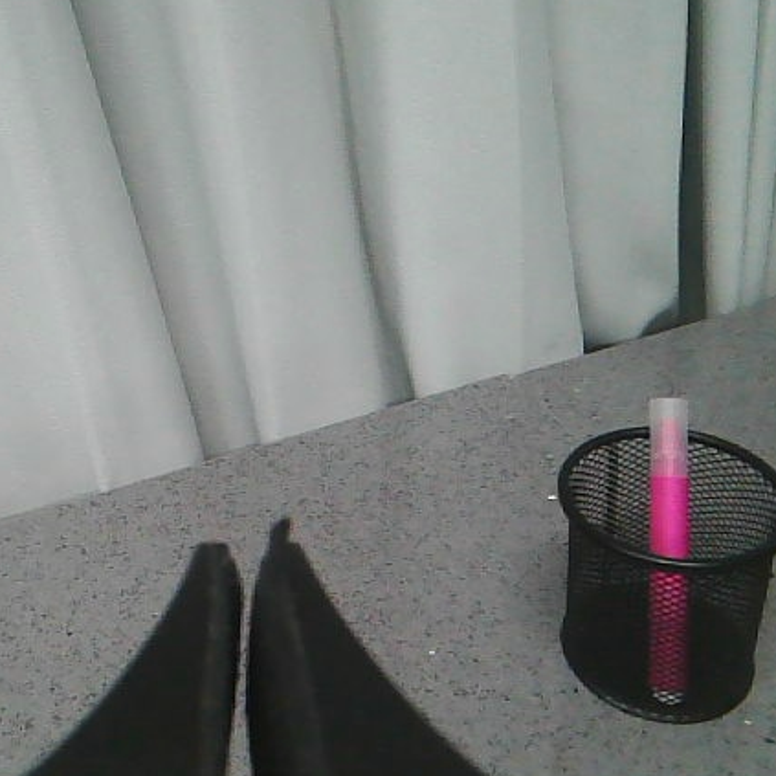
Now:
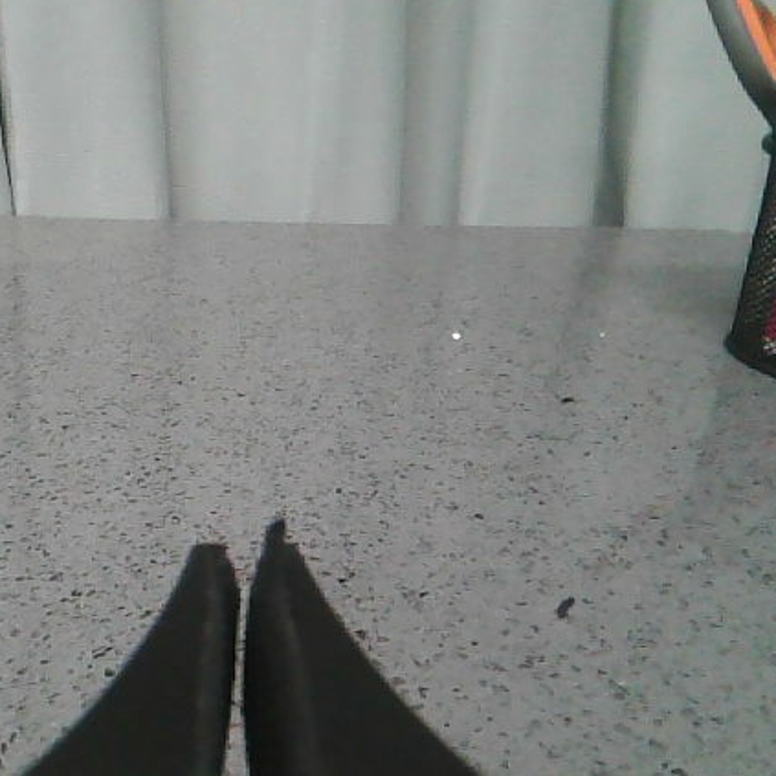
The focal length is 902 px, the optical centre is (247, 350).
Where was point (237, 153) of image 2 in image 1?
[16, 437]
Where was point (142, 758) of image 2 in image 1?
on the gripper
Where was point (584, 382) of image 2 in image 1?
hidden
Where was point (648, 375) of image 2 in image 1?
[486, 728]
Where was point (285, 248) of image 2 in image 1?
[96, 562]
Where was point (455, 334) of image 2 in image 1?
hidden
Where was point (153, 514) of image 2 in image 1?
out of view
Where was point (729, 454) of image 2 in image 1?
out of view
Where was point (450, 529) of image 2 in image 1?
out of view
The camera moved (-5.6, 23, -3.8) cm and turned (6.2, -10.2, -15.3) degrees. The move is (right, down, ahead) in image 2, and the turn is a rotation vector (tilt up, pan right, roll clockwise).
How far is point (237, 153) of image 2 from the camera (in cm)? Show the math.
Same point in image 1: (16, 437)
Lens distortion: small
Without the rotation = (16, 437) rotated by (-6.2, 10.2, 15.3) degrees = (151, 489)
Disparity in y = 489 - 153 = 336 px
Pixels from centre = 489 - 350 = 139 px
Depth = (focal length * move down - pixels from centre * move ahead) / disparity = (902 * 23 - 139 * (-3.8)) / 336 = (20746 - (-528.2)) / 336 = 21274.2 / 336 = 63.3 cm
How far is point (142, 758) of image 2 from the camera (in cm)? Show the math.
Same point in image 1: it moves with the camera, so can't triangulate
Depth by eye ≈ 6.8 cm
